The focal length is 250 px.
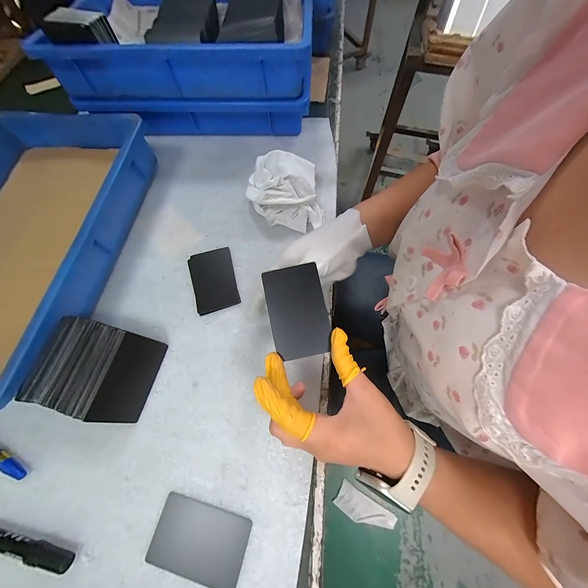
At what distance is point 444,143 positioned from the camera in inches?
10.60

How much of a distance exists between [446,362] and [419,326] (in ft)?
0.12

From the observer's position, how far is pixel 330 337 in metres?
0.23

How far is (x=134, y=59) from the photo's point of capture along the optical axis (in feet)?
1.05

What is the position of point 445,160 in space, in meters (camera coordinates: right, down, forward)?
(0.133, -0.117, 0.223)

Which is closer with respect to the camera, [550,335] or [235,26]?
[550,335]

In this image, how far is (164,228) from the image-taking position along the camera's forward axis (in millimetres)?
358

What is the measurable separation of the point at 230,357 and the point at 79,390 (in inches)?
5.54

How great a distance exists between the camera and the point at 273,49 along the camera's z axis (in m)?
0.30

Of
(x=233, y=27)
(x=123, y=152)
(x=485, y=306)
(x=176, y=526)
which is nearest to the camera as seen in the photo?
(x=485, y=306)

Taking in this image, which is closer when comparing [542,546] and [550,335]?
[550,335]

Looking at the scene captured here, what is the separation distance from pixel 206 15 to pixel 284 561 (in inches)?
27.49

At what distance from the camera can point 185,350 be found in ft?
0.98

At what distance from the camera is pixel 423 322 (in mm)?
201

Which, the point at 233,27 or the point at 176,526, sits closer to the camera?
the point at 176,526

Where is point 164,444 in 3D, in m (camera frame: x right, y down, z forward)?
(-0.133, 0.154, 0.261)

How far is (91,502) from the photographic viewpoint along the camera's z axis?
0.24m

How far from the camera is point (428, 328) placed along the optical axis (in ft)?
0.64

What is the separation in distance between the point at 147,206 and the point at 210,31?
1.034 feet

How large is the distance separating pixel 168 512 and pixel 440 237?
0.35 metres

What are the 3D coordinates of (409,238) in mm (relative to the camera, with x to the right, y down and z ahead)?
(104, -50, 227)

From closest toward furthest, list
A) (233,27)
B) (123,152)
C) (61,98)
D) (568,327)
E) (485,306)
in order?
(568,327), (485,306), (123,152), (233,27), (61,98)

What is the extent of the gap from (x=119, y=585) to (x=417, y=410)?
1.176 ft
